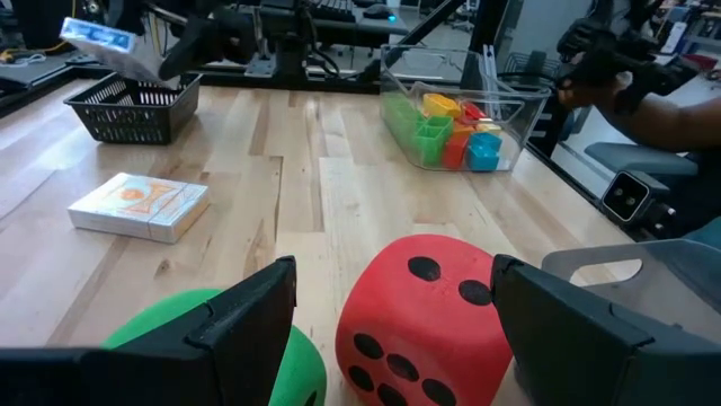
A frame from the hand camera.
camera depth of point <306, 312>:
25.8 cm
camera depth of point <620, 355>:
6.1 cm
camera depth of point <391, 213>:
37.4 cm
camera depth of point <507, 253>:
33.9 cm
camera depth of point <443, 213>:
38.4 cm
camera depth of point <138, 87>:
53.5 cm
